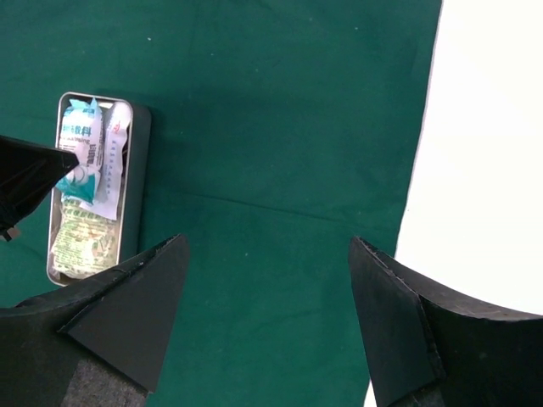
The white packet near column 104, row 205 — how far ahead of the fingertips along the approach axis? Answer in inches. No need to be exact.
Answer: 5
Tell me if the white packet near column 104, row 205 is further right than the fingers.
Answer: Nope.
